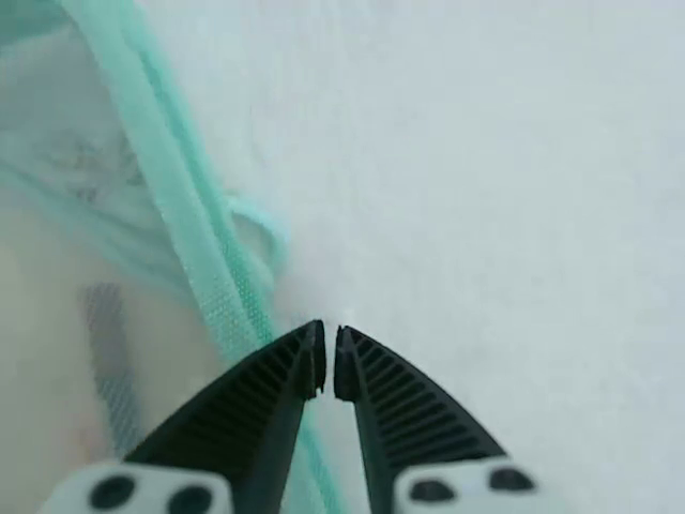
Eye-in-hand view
**Give me the range from the camera to the pouch seen at (204, 268). Answer in a sentence.**
It's about 154 mm away.

**The spot at (501, 320) — depth? Answer in a sentence.**
It's 152 mm away.

**Which object has the greater depth, the spot at (76, 367) or the spot at (396, 32)? Answer in a sentence.**
The spot at (76, 367) is further away.

**Taking depth into account, what's the distance between the spot at (390, 449) and the pouch seen at (204, 268)? Answer in a sentence.**
I get 91 mm.

**Work out how far the spot at (501, 320) is from the spot at (76, 367). Tell me briefly.**
Somewhere around 145 mm.

**Looking at this photo, is the spot at (394, 103) or the spot at (390, 449) farther from where the picture was taken? Tell me briefly.**
The spot at (394, 103), by depth.

**Need depth of the spot at (246, 328) from the camera. Answer in a sentence.**
It's roughly 151 mm from the lens.

**Estimate how far from the lens the spot at (596, 417) is. Answer in a sentence.**
It's roughly 154 mm from the lens.

